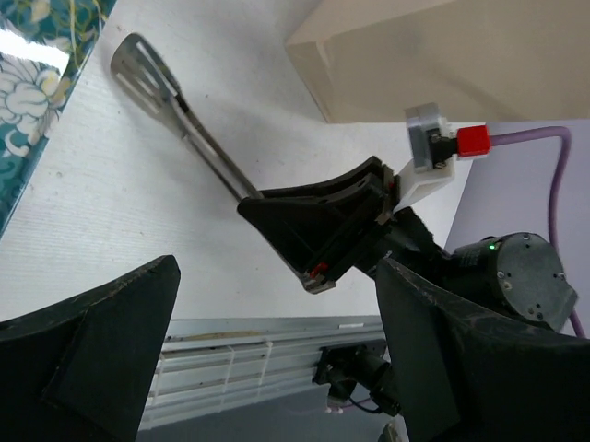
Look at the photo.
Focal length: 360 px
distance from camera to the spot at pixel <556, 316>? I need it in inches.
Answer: Roughly 8.8 inches.
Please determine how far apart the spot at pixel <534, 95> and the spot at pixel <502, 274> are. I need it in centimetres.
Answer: Around 12.9 centimetres.
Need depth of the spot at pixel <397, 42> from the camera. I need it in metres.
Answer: Around 0.292 metres.
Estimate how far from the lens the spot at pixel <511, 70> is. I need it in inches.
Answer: Roughly 9.7 inches from the viewpoint.
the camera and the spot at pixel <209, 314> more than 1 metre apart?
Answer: No
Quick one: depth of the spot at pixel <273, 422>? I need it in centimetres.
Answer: Around 58.6 centimetres.
